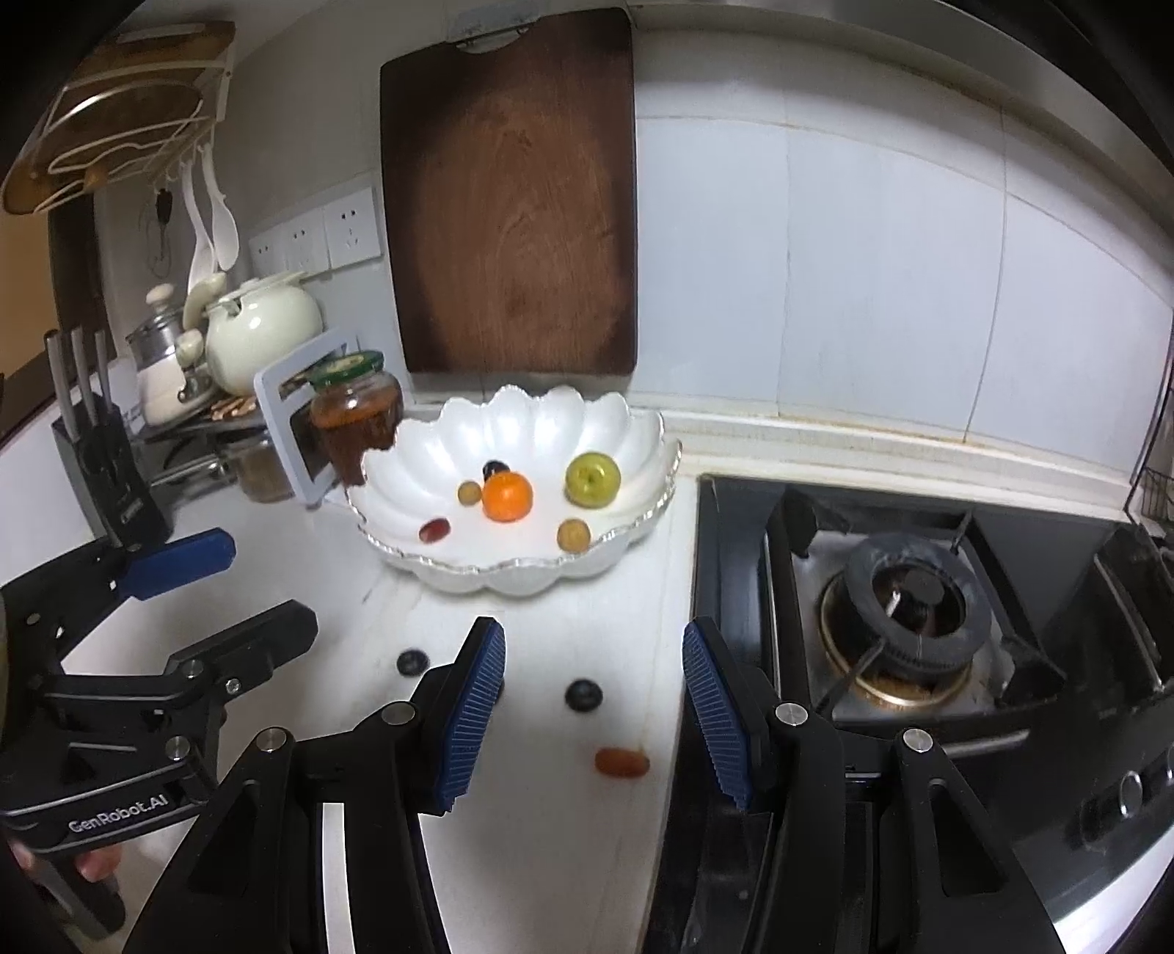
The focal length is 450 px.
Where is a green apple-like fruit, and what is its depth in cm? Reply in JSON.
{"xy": [593, 475], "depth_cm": 38.2}
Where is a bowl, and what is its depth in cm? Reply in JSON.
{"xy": [536, 435], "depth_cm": 48.7}
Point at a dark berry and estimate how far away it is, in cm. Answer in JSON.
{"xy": [585, 697], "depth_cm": 25.0}
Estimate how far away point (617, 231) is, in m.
0.354
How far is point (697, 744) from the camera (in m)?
0.226
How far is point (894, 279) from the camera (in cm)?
33.6
